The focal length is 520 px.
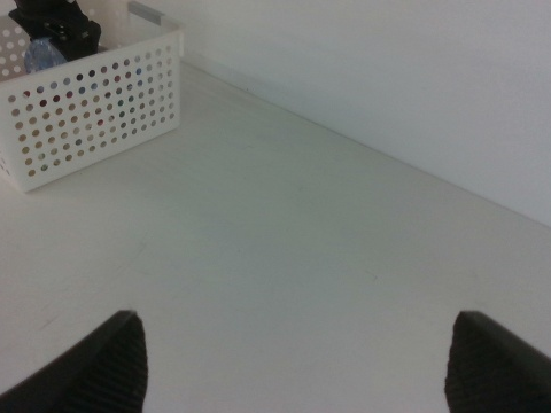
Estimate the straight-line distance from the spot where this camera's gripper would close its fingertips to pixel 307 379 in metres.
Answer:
0.348

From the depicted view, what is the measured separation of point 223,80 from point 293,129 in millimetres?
185

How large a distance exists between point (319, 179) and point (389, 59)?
0.569 ft

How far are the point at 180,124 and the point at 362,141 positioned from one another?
265 mm

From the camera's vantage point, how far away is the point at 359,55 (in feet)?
2.224

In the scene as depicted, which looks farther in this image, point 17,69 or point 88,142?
point 17,69

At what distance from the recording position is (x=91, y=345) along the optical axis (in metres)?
0.096

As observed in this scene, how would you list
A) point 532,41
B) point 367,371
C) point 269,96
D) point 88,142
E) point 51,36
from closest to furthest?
point 367,371
point 532,41
point 51,36
point 88,142
point 269,96

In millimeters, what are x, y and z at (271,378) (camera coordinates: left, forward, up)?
(3, 444, -147)

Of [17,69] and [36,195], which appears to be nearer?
[36,195]

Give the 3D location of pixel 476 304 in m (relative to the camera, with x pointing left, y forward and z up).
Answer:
(-0.199, 0.516, -0.097)

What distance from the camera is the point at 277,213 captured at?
61.3 centimetres

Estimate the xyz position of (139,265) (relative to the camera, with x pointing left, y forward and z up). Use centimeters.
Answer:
(14.2, 54.1, -6.2)

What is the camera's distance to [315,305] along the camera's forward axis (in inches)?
19.96

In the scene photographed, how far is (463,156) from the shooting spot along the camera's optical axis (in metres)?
0.651

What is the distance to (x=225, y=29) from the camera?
2.691 feet

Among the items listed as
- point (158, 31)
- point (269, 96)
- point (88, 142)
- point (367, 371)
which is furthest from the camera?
point (269, 96)

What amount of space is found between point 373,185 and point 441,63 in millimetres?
165

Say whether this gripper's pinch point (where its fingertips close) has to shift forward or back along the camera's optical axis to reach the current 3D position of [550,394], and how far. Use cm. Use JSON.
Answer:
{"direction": "back", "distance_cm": 3.8}

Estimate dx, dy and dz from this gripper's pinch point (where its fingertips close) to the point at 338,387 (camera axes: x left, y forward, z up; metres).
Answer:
(-0.047, 0.321, -0.121)

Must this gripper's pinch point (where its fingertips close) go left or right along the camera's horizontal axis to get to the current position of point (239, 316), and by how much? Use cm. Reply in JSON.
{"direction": "left", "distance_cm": 4.0}

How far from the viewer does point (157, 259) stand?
0.547 m

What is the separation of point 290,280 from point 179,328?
12.2 centimetres

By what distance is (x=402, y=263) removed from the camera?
0.556 m

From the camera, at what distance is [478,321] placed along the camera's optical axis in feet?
0.348

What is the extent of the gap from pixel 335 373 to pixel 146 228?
26.6cm

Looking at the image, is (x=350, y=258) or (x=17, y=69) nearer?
(x=350, y=258)
